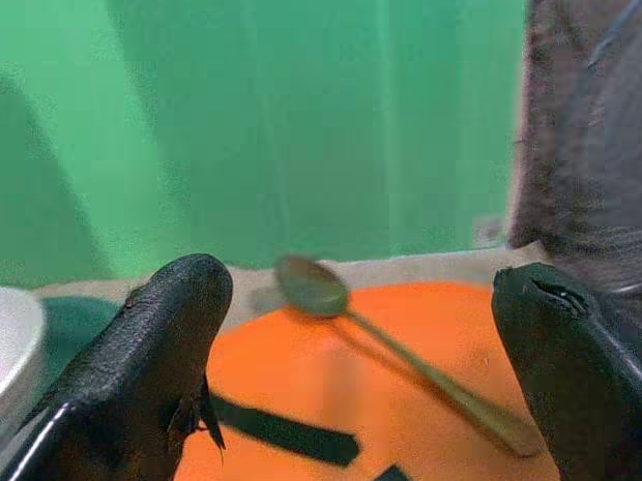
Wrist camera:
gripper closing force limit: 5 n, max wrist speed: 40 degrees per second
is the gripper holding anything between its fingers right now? no, it's not gripping anything
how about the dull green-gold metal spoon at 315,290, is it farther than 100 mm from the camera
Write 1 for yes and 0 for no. 1
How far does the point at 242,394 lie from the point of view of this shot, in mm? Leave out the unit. 221
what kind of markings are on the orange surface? black bars or stripes
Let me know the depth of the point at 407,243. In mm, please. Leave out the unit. 321
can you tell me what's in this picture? a spoon lies on an orange surface with black markings, between two dark gripper fingers, with a green backdrop behind it and part of a white object at the left edge.
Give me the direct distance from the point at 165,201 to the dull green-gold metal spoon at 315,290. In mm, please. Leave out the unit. 138
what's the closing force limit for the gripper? the gripper's closing force limit is 5 n.
